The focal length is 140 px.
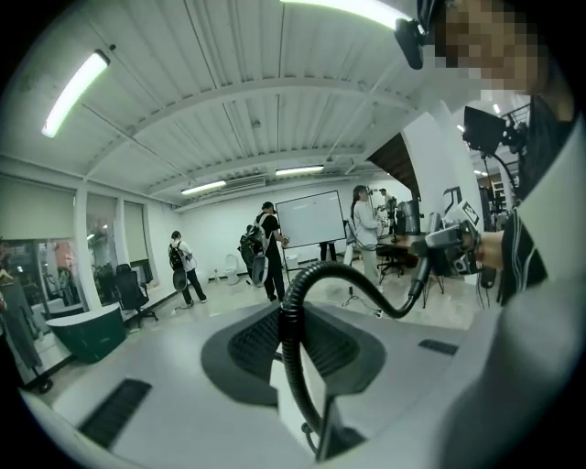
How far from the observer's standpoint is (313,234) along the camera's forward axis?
2397 mm

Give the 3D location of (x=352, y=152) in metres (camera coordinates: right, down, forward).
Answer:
(1.392, -1.865, 2.733)

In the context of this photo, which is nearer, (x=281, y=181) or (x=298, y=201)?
(x=298, y=201)

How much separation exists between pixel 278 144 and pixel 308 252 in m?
2.919

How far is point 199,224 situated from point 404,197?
6.993 meters

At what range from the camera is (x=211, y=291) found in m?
2.972

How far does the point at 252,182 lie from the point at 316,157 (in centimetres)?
171.1

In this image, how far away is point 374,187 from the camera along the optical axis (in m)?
4.123

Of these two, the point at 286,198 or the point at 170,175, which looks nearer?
the point at 170,175

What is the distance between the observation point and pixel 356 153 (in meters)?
2.739

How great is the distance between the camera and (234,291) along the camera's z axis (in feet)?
9.398

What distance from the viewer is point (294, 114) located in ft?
5.440

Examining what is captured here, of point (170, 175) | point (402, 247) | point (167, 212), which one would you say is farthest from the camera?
point (167, 212)

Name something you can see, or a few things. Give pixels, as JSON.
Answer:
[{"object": "hose", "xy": [291, 348]}]

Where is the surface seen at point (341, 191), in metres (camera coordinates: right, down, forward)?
(1.598, -1.349, 4.161)

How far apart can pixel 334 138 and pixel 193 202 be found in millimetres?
4156

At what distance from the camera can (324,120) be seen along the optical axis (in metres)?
1.838

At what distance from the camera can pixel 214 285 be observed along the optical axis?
11.111 feet
